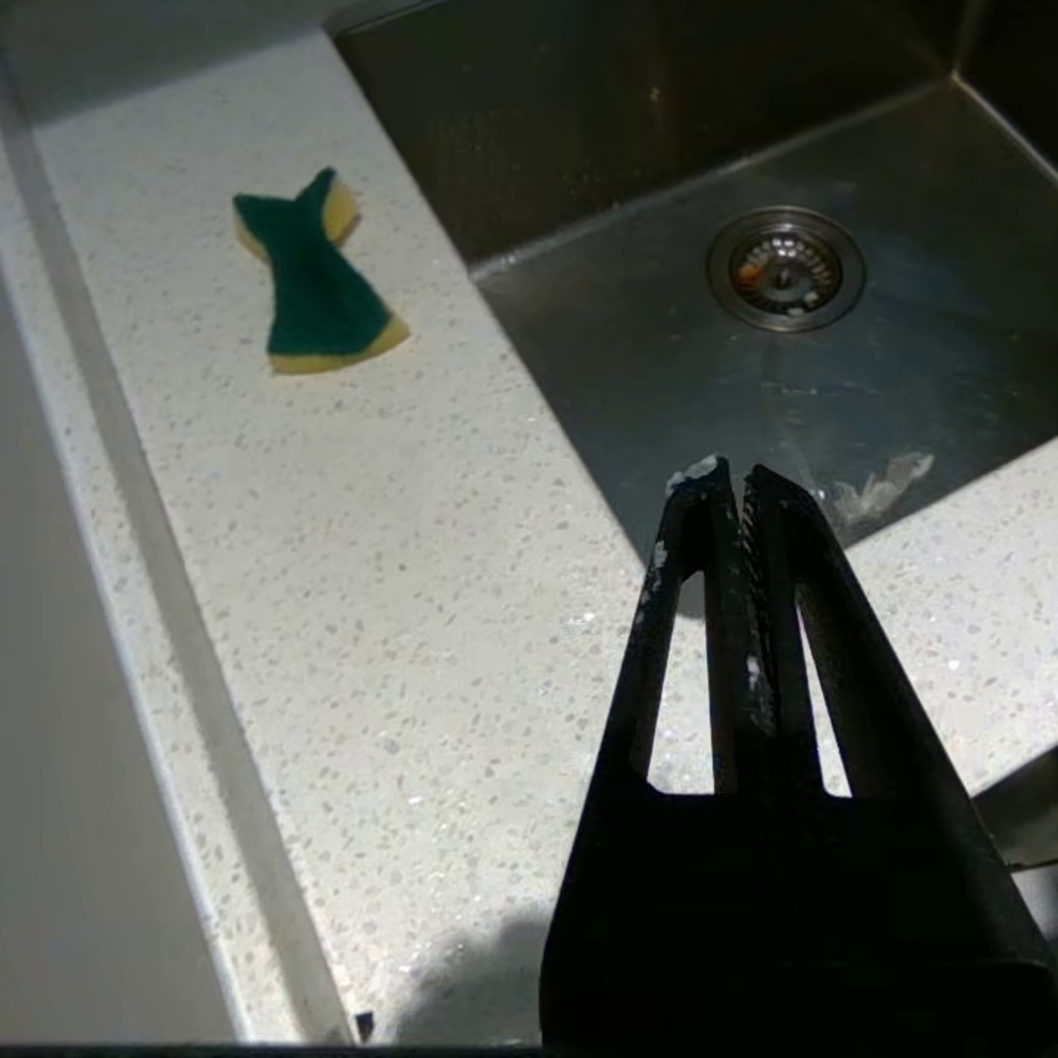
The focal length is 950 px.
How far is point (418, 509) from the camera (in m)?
0.373
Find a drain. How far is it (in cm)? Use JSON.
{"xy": [782, 259], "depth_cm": 70.3}
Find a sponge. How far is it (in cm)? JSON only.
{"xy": [332, 328], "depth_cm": 39.8}
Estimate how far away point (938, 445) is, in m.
0.631
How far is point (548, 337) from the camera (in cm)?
68.9
